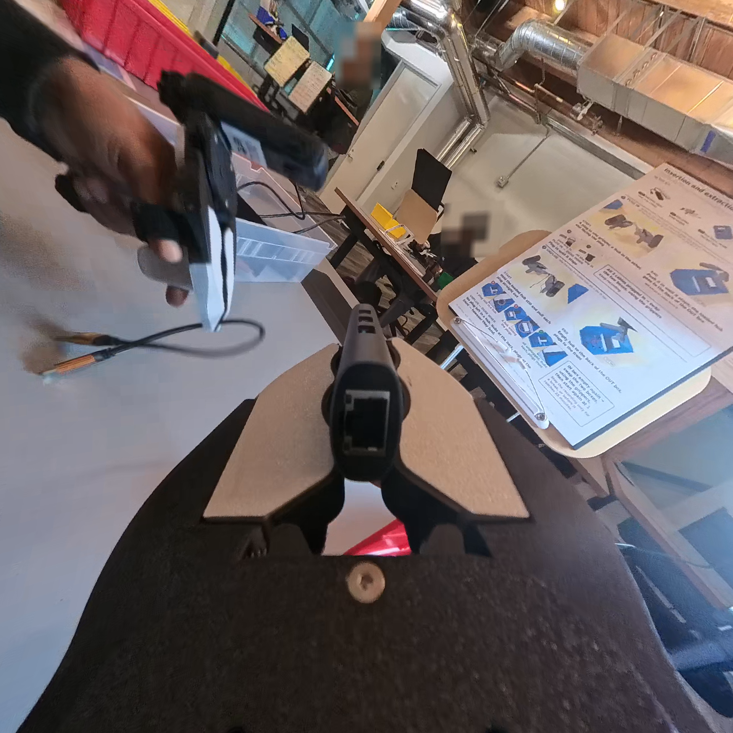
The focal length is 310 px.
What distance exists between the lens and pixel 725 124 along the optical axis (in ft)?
6.821

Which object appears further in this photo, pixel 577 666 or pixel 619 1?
pixel 619 1

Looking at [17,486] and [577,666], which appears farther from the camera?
[17,486]

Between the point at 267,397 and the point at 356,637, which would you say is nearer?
the point at 356,637

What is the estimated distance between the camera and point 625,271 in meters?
0.469

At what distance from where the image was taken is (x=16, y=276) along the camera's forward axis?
0.239 m

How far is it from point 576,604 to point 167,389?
0.292 m

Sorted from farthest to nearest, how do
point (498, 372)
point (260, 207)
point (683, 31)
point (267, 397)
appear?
point (683, 31) > point (260, 207) > point (498, 372) > point (267, 397)

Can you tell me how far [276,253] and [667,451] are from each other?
3.868 meters

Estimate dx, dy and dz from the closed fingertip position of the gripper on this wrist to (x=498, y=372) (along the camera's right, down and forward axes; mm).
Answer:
(201, 18, 324)

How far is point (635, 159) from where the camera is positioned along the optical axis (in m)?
3.559

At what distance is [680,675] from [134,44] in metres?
2.846

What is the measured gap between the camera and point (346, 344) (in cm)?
8.7

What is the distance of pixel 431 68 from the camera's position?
4.491 meters

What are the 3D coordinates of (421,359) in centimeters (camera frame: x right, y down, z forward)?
(2.0, -0.3, 11.3)

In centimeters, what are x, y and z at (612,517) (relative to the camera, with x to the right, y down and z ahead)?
(160.0, 98.2, 200.0)

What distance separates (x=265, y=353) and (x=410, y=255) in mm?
2237

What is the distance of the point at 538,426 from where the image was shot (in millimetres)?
433

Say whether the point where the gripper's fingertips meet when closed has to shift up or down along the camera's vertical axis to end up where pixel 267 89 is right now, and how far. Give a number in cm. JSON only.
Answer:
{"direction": "up", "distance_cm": 288.3}

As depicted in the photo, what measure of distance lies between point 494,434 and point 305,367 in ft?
0.213

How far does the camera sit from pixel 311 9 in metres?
4.710

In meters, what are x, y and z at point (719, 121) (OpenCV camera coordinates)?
(2.405, -1.666, 2.096)

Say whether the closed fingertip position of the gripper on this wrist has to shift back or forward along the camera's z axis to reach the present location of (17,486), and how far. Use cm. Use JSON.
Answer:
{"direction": "forward", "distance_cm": 2.0}

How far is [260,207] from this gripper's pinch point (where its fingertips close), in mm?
583

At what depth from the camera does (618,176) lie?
3746mm

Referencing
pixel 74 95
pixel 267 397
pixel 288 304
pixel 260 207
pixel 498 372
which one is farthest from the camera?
pixel 260 207

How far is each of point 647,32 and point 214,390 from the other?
4.550 meters
